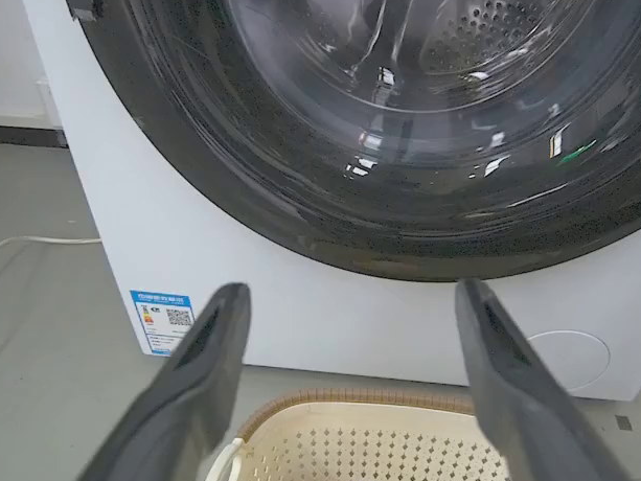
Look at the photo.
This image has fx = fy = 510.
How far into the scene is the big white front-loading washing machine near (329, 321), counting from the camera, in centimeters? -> 55.8 cm from the camera.
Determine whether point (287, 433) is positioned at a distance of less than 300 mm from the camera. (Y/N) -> N
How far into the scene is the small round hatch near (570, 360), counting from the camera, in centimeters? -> It's about 53.7 cm away.
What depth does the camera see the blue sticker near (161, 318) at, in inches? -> 23.6 in.
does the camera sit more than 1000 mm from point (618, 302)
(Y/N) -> N
